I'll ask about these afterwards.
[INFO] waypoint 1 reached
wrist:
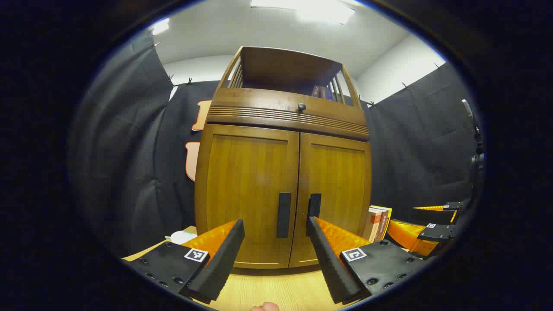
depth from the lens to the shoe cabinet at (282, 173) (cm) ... 37.5
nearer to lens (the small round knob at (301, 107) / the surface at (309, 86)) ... small round knob at (301, 107)
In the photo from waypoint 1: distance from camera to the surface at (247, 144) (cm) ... 37.3
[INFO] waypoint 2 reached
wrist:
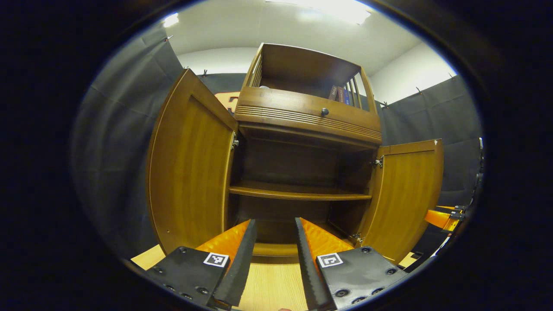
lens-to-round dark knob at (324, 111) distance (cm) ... 42.0
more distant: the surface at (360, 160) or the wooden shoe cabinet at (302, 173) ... wooden shoe cabinet at (302, 173)
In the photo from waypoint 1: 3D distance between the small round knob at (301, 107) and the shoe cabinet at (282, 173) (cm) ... 23.8
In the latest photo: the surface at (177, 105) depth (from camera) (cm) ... 15.0
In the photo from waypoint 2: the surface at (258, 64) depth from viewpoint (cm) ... 56.6
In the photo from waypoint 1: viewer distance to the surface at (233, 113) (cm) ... 38.2
